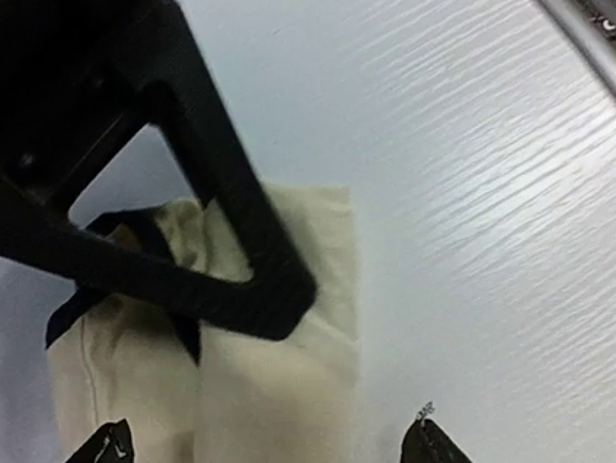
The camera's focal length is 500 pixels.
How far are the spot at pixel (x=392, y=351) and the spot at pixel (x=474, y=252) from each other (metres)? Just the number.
0.036
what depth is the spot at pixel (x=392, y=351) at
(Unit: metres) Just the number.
0.136
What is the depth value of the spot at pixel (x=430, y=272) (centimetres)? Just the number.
13.7
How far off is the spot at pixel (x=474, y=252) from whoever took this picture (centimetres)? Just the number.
13.5
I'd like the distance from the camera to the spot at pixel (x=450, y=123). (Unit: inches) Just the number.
5.6
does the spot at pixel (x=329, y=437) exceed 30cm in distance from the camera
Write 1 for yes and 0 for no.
0
